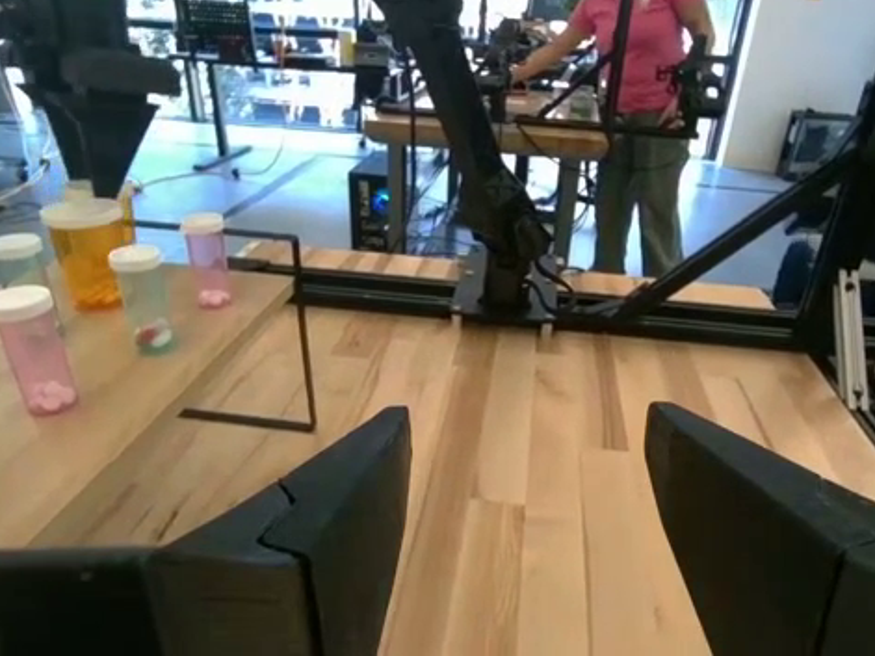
Operator question: is the white cap seen at (17, 303) to the gripper's left in this view? Answer yes or no. -> yes
Tool tip moves 3.6 in along its heading. Still short of the white cap seen at (17, 303) afterwards? Answer yes or no. -> yes
